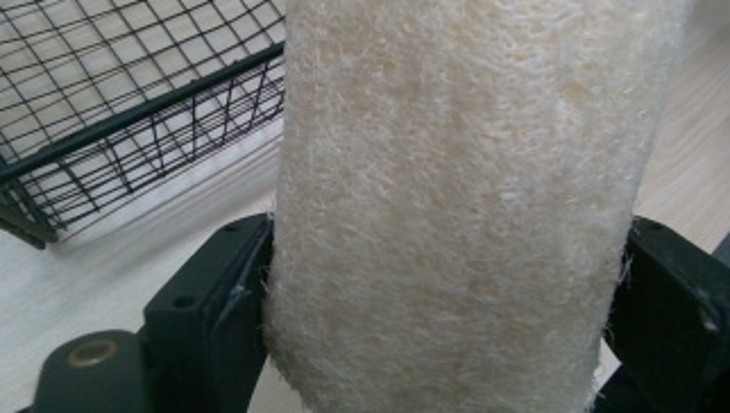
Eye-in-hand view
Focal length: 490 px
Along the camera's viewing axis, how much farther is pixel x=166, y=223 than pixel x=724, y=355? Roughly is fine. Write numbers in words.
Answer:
one hundred forty-two millimetres
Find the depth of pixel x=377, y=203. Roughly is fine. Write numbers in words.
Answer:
sixty-eight millimetres
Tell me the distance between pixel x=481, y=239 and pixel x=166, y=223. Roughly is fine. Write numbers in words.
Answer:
one hundred seventy millimetres
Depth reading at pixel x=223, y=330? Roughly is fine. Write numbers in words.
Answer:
seventy millimetres
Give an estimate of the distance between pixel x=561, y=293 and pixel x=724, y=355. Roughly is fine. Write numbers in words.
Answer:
twenty-two millimetres
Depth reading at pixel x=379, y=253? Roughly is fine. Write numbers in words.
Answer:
sixty-nine millimetres
